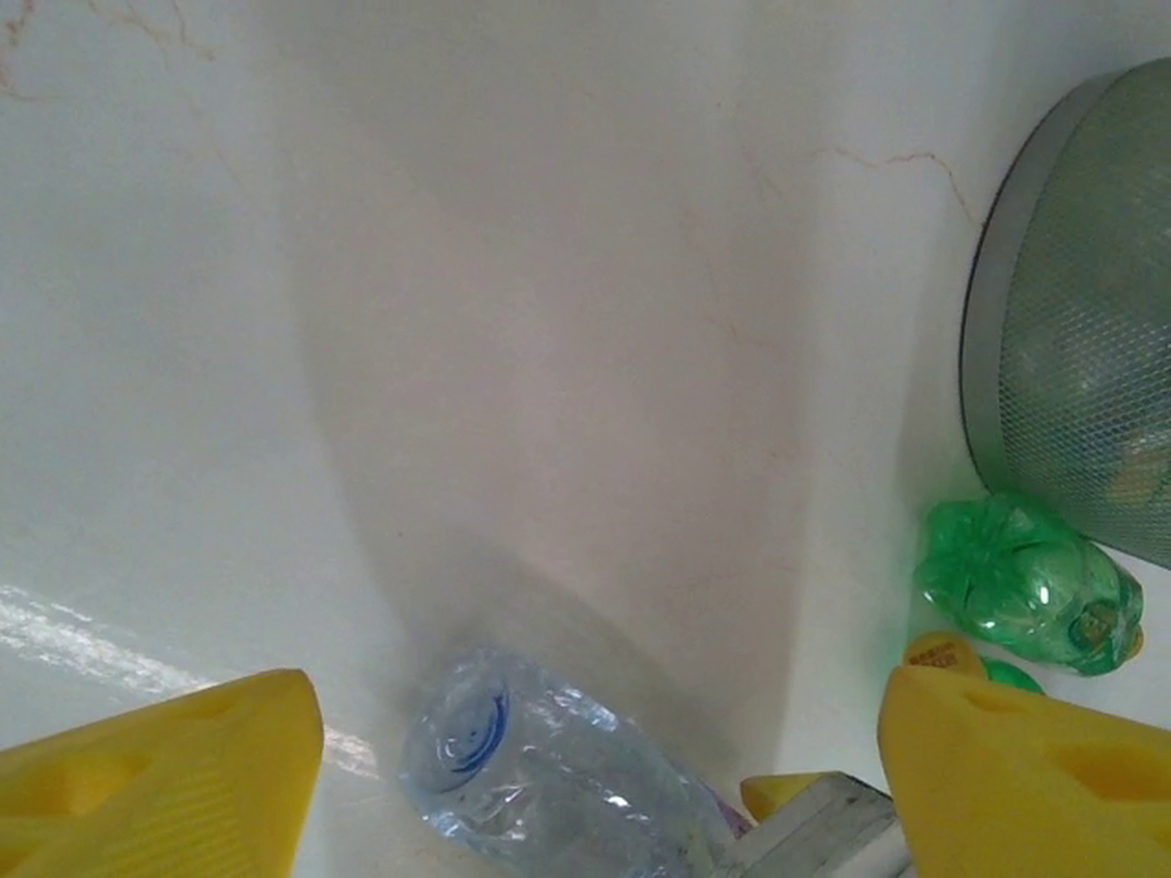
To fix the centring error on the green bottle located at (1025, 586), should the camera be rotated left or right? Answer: Right.
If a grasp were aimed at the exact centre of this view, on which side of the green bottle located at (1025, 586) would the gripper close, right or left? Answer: Left.
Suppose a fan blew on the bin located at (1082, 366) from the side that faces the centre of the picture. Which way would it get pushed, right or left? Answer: Right.
